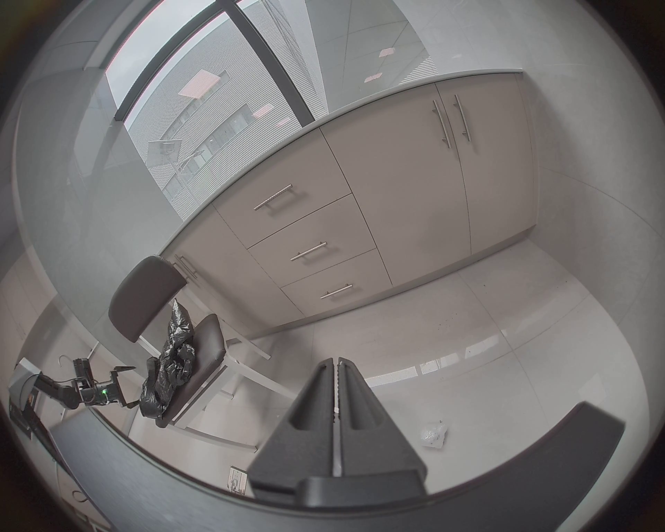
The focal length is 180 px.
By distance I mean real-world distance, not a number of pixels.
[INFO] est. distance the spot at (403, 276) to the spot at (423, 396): 45.5 cm
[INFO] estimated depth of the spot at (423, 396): 46.4 cm
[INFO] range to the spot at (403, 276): 71.3 cm
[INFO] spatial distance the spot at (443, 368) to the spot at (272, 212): 78.0 cm
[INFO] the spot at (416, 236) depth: 60.4 cm
